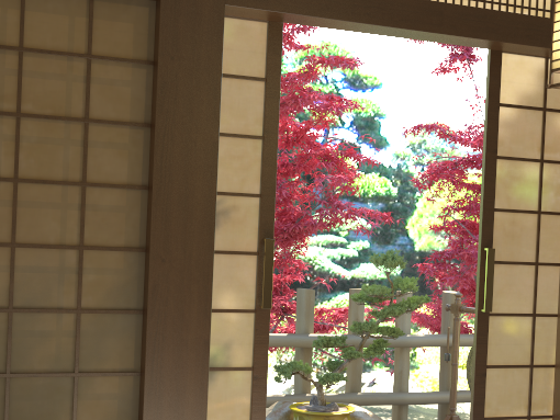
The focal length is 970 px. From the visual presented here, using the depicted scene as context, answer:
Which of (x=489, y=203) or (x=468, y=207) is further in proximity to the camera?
(x=468, y=207)

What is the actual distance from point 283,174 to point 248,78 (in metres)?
3.82

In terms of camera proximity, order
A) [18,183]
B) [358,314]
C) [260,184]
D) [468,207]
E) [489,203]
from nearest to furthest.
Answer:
[18,183] → [260,184] → [489,203] → [358,314] → [468,207]

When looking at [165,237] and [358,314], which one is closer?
[165,237]

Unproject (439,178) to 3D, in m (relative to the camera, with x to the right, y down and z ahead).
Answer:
(1.63, -0.32, 9.89)

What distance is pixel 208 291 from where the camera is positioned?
3.93 m

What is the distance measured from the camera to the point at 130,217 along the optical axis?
3.93 metres

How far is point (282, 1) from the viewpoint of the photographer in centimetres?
405

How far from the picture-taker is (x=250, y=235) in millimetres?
4204

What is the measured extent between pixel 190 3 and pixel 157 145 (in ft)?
1.90

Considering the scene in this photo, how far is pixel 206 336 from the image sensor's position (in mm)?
3933

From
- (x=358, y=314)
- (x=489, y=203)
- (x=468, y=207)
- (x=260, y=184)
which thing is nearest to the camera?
(x=260, y=184)

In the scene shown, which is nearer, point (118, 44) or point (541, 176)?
point (118, 44)

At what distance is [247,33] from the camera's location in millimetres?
4208

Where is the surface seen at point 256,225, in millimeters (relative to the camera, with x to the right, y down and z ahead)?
(-101, 67, 4213)

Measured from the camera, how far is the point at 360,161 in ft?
26.5

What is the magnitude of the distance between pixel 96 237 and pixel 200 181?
0.47 metres

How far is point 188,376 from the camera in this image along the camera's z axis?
154 inches

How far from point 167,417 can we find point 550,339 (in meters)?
1.96

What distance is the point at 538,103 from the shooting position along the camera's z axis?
15.3 feet

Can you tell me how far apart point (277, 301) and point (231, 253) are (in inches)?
141

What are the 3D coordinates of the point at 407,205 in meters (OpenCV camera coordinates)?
(1.46, -0.05, 11.03)

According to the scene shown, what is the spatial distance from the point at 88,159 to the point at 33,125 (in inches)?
9.5
